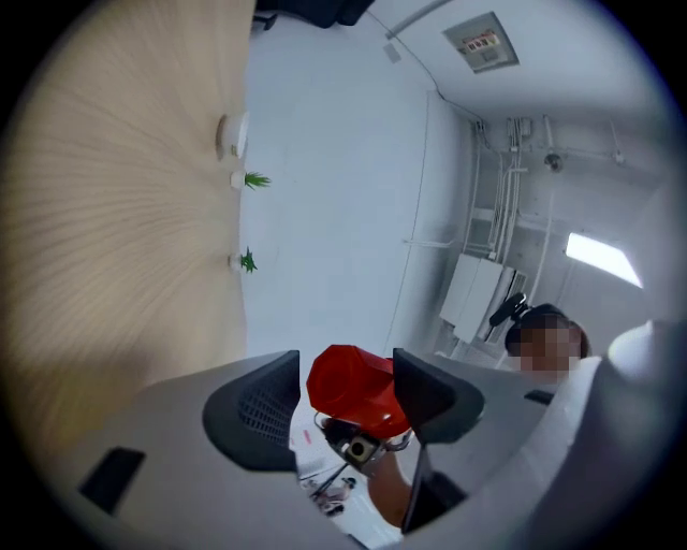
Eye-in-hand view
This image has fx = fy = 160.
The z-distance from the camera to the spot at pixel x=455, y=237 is 6.2 ft.
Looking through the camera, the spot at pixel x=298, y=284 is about 3.5 ft away.
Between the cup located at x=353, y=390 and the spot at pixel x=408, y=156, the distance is 5.4 ft.
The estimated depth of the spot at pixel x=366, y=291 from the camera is 4.6 ft.
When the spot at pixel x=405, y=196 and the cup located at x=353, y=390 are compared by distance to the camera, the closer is the cup located at x=353, y=390.
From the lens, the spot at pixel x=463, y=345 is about 5.8 ft away.
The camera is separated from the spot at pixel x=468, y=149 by 4.9 ft.
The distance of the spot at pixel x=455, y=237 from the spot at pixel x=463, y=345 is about 4.7 ft.
